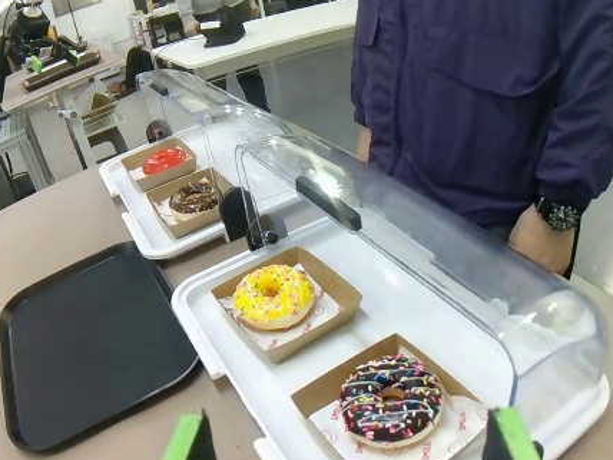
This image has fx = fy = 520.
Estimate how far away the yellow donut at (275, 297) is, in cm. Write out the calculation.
Real size ≈ 9.4 cm
Edge pixels: (234, 298), (314, 298)
Apparent size = 314 - 234 = 80 px
Depth = focal length × real size / apparent size = 520 × 9.4 / 80 = 61.1 cm
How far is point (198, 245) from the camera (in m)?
0.765
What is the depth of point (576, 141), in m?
0.528
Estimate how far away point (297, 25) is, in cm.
203.6
